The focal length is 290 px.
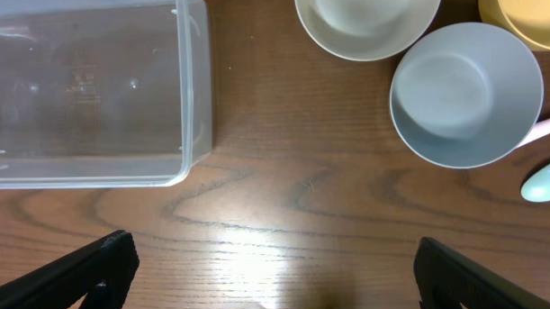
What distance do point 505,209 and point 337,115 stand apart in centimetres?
19.2

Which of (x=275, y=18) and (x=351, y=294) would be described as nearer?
(x=275, y=18)

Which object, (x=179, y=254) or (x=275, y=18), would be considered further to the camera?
(x=179, y=254)

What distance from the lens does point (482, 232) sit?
11.75 inches

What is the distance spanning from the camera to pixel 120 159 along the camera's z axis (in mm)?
321

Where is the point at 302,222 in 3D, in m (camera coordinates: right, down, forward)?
(0.030, 0.073, 0.314)

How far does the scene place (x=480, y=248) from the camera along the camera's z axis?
11.81 inches

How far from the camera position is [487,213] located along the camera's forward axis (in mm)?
295

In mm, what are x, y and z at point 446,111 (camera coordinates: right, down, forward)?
(168, -43, 287)

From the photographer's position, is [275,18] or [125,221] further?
[125,221]

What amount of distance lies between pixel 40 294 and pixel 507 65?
0.335 metres

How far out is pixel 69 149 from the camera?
0.326m

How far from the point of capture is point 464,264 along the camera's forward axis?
74mm

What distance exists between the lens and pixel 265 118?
305mm

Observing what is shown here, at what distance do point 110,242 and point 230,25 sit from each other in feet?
0.864

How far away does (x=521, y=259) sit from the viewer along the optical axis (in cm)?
29.7

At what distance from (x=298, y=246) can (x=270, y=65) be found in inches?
7.63

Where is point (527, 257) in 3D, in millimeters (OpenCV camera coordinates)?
(254, 103, 297)

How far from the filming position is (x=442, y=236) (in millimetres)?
302

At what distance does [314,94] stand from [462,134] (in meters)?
0.149

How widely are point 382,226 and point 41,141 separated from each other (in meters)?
0.390
